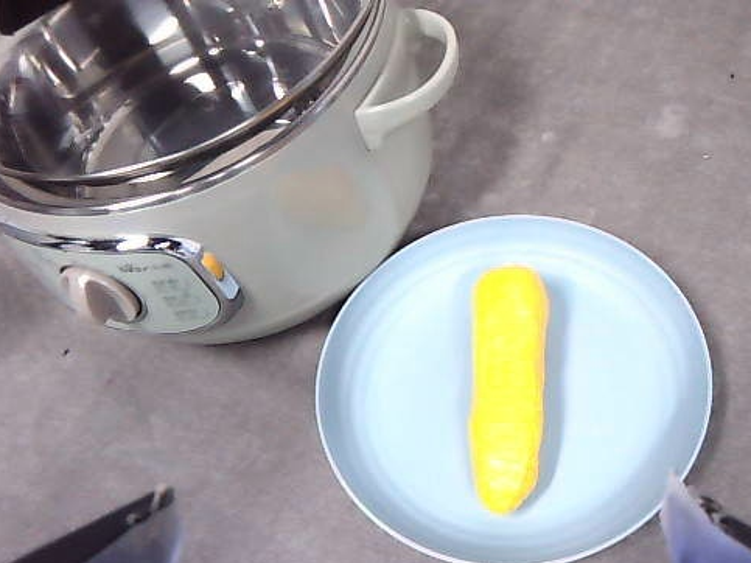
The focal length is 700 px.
From the camera's view, does the plate at (627, 392) sit to the right or to the left of the yellow corn?
(A) left
(B) right
Answer: (B) right
For moving the yellow corn to the plate at (627, 392), state the direction in the image: up or down.
(A) down
(B) up
Answer: (A) down
